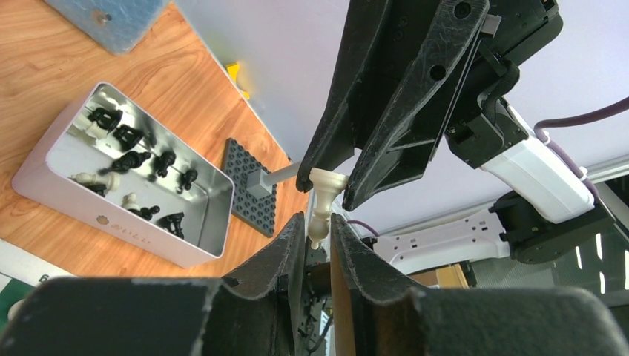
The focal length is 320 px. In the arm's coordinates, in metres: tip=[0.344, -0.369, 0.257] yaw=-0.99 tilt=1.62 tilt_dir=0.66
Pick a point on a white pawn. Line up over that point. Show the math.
White pawn: at (110, 179)
Going straight down, the gripper lands at: (317, 218)
Gap right in the image ≈ -0.026 m
Gap up in the image ≈ 0.126 m
Image right, in the arm's axes = (cos(yaw), sin(yaw)) = (cos(-0.99), sin(-0.99)) = (0.549, -0.836)
Image up, in the arm's axes = (-sin(yaw), cos(yaw)) = (0.836, 0.549)
Move = gap right × image right + gap up × image up = -0.026 × (0.549, -0.836) + 0.126 × (0.836, 0.549) = (0.091, 0.091) m
New position = tip + move = (0.344, -0.369) + (0.091, 0.091) = (0.435, -0.278) m
Distance to move = √(0.091² + 0.091²) = 0.129 m
Lined up already (within 0.02 m)? 0.129 ≥ 0.02, so no
